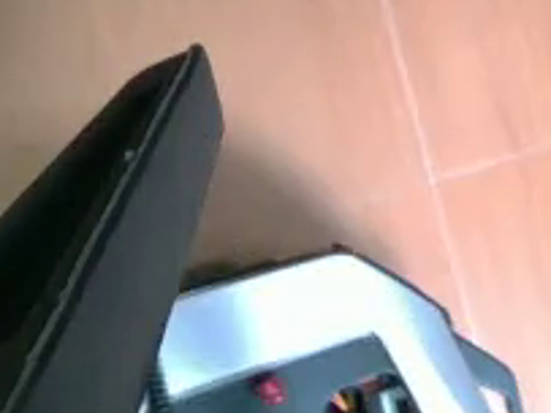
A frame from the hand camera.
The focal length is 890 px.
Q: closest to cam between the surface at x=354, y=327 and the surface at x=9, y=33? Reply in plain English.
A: Between the surface at x=354, y=327 and the surface at x=9, y=33, the one more in the foreground is the surface at x=354, y=327.
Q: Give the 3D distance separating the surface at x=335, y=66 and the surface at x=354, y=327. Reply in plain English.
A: The vector from the surface at x=335, y=66 to the surface at x=354, y=327 has a length of 1.5 ft.
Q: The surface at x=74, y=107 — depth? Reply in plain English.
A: Looking through the camera, the surface at x=74, y=107 is about 4.1 ft away.
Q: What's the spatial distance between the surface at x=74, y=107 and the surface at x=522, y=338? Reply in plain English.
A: The Euclidean distance from the surface at x=74, y=107 to the surface at x=522, y=338 measures 2.5 ft.
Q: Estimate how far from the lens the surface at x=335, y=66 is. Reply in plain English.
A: Relative to the camera, the surface at x=335, y=66 sits at a depth of 4.4 ft.
